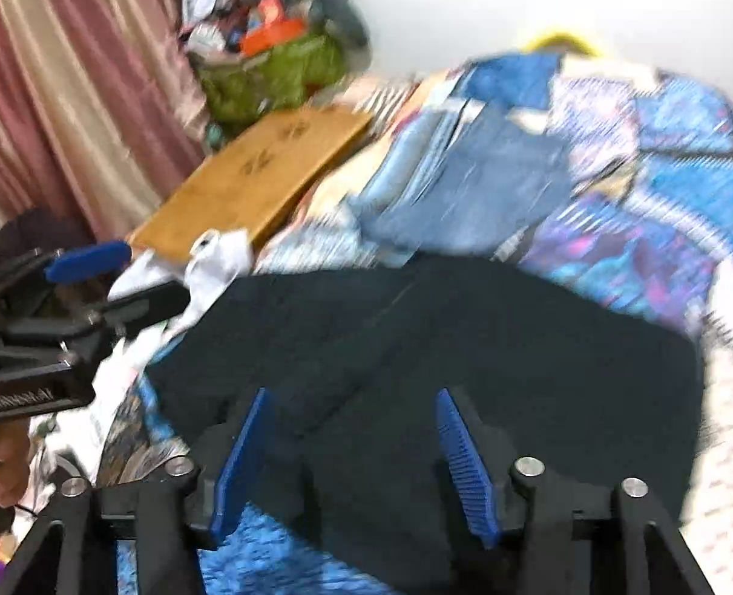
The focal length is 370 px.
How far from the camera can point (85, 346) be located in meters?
0.109

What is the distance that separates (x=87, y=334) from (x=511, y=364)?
0.205m

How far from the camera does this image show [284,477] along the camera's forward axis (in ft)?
0.597

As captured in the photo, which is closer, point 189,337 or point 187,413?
point 187,413

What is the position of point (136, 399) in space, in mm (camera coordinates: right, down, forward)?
(-230, 102, 315)

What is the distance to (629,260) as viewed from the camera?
10.55 inches

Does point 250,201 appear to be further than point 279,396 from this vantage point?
Yes

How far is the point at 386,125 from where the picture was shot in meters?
0.831

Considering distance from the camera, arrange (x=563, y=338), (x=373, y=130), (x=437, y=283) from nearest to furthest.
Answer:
(x=563, y=338)
(x=437, y=283)
(x=373, y=130)

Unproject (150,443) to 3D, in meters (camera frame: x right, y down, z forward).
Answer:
(-0.167, 0.114, 0.241)

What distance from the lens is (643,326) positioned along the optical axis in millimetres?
190

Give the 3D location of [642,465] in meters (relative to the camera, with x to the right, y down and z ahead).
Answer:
(0.140, 0.083, 0.137)

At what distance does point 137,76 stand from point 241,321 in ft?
5.020

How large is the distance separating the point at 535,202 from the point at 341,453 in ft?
1.269

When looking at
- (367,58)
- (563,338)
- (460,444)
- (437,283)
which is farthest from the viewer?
(367,58)

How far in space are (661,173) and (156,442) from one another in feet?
1.840

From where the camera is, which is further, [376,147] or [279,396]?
[376,147]

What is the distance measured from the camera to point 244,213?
1.970 feet

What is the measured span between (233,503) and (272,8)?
162.4 cm

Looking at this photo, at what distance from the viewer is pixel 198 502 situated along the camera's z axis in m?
0.065

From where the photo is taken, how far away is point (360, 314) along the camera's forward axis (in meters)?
0.264

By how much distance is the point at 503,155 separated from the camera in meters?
0.501

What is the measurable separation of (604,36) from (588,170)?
1.046 meters
